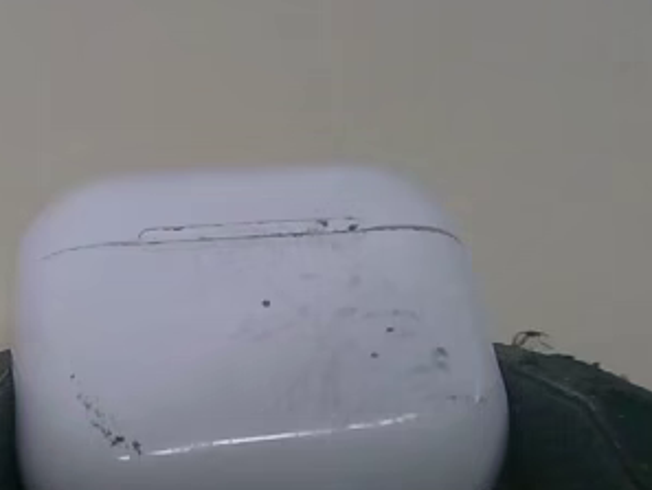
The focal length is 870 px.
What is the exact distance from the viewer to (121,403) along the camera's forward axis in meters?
0.077

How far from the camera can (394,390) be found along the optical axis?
3.28 inches

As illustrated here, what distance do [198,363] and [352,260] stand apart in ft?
0.065

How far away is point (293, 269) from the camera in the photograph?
0.089 metres

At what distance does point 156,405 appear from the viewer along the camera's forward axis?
0.078 metres

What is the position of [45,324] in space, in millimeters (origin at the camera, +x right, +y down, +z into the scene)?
(-27, 8, 81)

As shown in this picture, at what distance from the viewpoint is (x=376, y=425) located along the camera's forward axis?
0.266ft

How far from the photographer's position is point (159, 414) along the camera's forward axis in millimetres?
78

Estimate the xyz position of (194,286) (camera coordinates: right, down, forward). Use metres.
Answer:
(-0.013, 0.004, 0.086)

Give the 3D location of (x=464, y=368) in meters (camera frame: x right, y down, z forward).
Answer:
(0.013, 0.012, 0.087)

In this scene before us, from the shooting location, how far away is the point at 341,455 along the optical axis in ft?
0.262

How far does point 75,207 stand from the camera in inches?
3.63

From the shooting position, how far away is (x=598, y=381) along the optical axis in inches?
3.27
